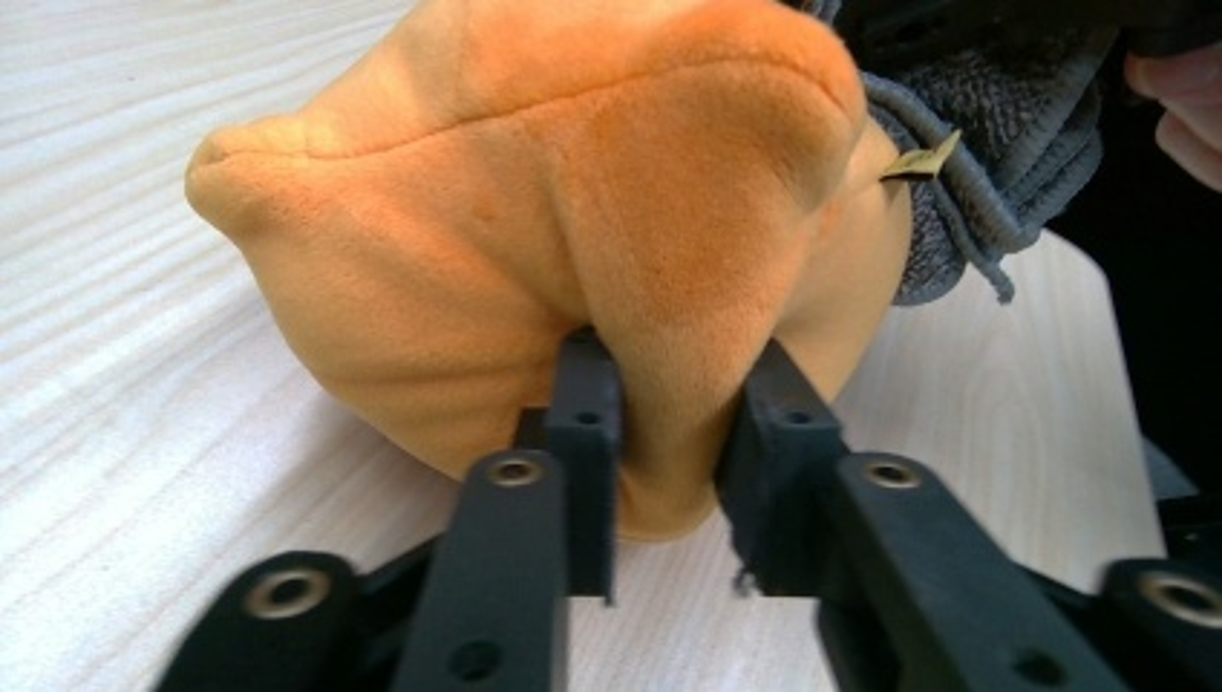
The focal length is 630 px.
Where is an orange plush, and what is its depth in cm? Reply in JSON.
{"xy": [577, 217], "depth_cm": 8.1}
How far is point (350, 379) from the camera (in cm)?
10.2
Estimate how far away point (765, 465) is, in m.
0.074
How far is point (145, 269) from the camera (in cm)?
16.4
